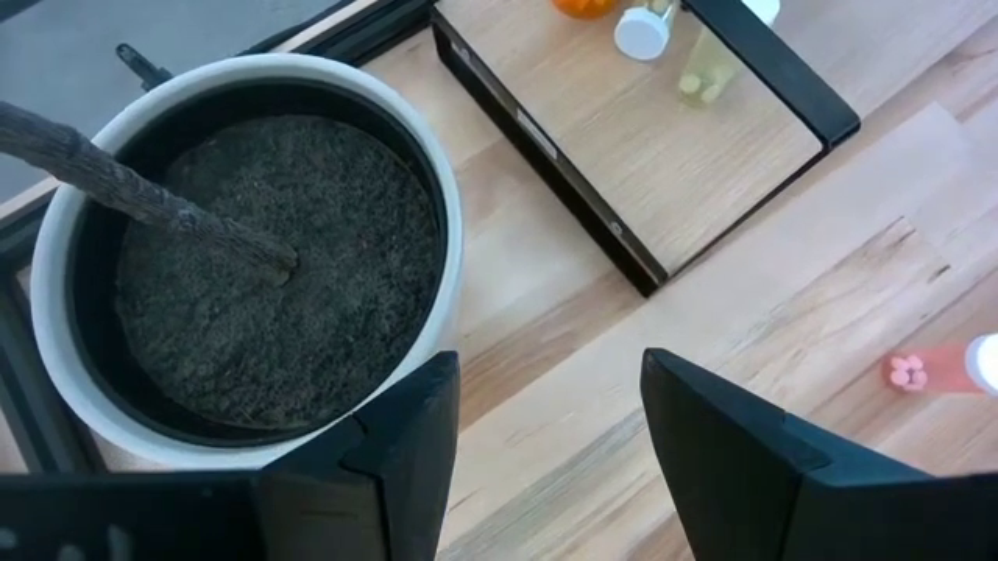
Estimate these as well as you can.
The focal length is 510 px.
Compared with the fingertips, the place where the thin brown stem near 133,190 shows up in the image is higher.
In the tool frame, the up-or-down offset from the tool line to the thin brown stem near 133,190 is 3.8 cm up.
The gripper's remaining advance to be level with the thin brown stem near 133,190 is 1.1 cm.
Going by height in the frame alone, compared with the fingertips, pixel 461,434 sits lower.
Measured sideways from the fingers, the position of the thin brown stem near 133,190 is 9.0 cm to the left.
